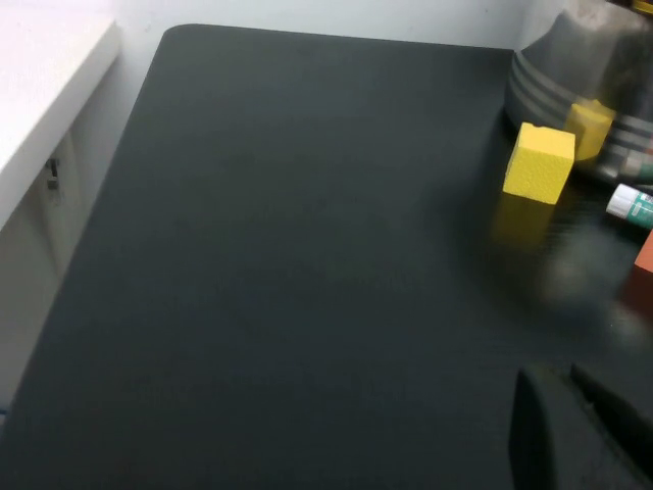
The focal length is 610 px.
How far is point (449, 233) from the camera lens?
0.383m

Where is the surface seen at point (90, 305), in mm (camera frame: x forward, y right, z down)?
(311, -117, 26)

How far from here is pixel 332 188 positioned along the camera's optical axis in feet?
1.346

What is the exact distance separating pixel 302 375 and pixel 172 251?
0.112m

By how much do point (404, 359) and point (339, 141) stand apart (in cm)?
21.1

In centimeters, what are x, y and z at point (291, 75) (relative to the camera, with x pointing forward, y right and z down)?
(54.0, -2.7, -15.6)

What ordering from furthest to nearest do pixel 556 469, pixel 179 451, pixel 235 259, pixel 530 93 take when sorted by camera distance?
pixel 530 93, pixel 235 259, pixel 179 451, pixel 556 469

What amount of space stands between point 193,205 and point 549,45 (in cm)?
27.9

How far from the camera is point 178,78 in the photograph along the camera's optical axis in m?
0.516

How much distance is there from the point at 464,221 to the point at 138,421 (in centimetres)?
23.3

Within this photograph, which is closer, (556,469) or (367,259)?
(556,469)

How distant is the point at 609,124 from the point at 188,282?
0.301 meters

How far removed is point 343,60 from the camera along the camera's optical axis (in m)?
0.573

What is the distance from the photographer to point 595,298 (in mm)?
348

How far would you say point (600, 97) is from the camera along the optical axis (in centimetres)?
42.1

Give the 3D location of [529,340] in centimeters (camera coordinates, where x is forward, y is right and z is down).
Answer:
(31.8, 10.6, 4.5)

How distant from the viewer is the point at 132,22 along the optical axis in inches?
24.44

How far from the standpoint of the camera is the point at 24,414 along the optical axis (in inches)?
10.24

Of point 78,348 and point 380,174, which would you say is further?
point 380,174

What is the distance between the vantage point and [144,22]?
621 mm

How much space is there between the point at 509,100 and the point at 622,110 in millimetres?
106

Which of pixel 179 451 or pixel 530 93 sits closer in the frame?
pixel 179 451

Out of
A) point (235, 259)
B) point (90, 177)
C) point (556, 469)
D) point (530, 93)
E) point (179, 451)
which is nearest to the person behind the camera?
point (556, 469)
